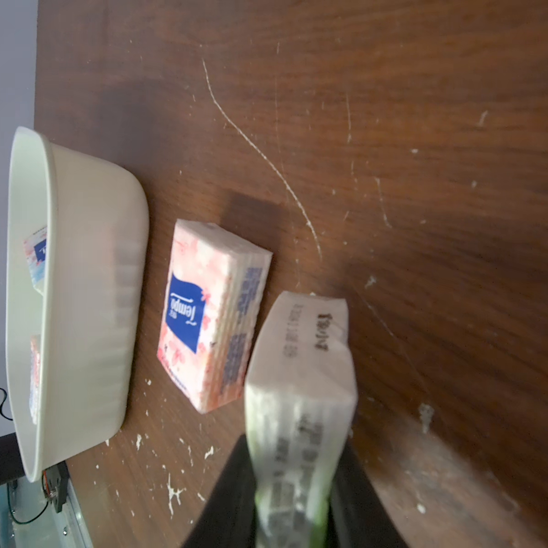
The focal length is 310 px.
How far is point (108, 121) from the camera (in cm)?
27.5
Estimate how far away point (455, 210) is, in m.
0.093
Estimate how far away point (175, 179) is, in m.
0.201
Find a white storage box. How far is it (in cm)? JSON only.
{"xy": [73, 192], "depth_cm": 18.1}
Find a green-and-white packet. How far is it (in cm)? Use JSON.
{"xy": [301, 389], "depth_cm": 6.8}
